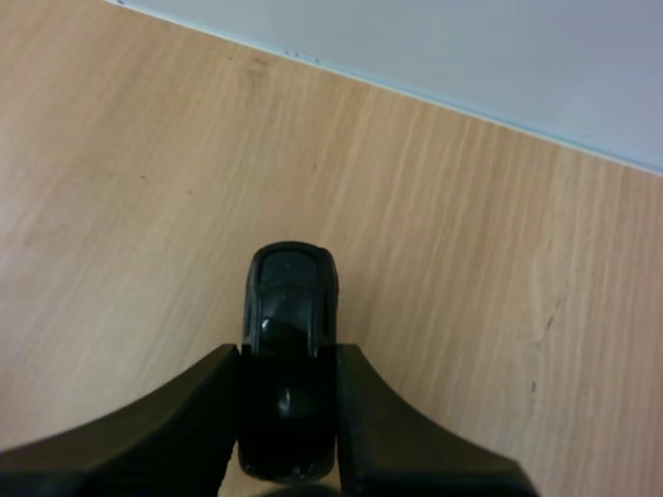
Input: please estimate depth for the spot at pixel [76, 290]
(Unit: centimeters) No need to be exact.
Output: 14 cm
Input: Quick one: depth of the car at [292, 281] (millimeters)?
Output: 111 mm
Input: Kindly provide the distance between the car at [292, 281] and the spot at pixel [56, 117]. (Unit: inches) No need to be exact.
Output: 5 in
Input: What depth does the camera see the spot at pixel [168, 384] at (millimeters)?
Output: 88 mm
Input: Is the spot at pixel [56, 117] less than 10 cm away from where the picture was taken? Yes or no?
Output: no
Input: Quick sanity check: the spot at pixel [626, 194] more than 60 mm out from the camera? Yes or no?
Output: yes
